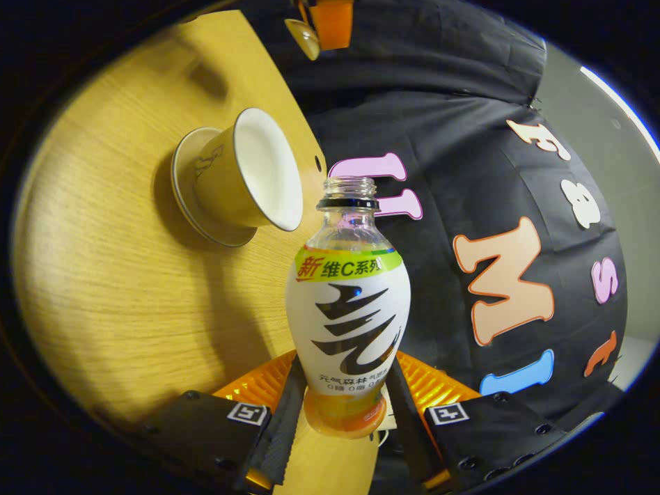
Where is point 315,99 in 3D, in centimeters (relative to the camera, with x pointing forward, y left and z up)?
(71.2, 7.3, 67.6)

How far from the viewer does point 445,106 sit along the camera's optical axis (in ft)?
2.333

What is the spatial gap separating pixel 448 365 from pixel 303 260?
68.5 cm

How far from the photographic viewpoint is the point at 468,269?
55.3cm

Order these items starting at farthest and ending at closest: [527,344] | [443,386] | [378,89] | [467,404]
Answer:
[378,89] → [527,344] → [443,386] → [467,404]

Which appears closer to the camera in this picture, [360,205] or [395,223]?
[360,205]

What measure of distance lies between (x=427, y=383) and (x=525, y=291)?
0.676 m

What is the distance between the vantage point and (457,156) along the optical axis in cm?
70.7

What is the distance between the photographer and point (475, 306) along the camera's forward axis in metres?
0.526

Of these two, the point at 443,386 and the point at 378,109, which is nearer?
the point at 443,386

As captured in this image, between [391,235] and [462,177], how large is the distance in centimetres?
38.0

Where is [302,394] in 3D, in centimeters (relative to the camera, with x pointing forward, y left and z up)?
(9.4, 1.7, -8.8)

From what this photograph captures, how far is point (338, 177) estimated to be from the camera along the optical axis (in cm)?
10.0

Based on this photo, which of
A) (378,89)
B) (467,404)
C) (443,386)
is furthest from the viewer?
(378,89)

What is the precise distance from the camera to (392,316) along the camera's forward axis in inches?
3.55

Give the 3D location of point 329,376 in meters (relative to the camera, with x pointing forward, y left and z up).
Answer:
(0.093, 0.002, -0.072)

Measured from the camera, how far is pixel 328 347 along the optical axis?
0.088 metres

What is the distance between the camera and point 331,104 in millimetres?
738

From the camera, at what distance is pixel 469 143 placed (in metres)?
0.707

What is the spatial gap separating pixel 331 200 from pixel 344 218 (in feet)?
0.036

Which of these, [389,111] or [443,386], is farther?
[389,111]

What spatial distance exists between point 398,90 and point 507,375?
128.8 centimetres

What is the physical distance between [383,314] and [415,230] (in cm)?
64.6
